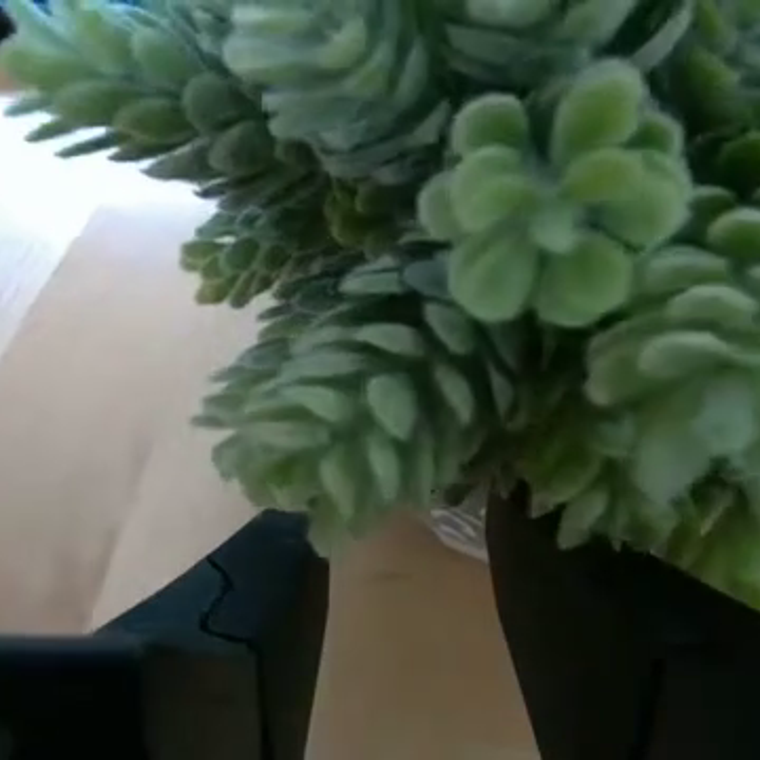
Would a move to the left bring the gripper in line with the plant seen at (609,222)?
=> No
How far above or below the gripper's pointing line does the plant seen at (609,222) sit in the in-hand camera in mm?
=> Up: 49 mm
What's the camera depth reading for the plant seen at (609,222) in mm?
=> About 57 mm
